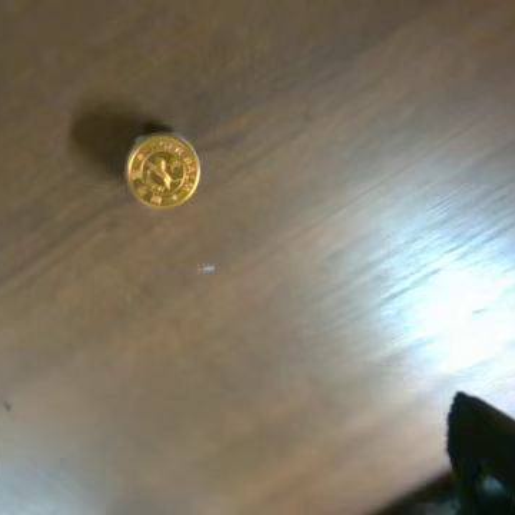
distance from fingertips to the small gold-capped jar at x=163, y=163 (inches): 7
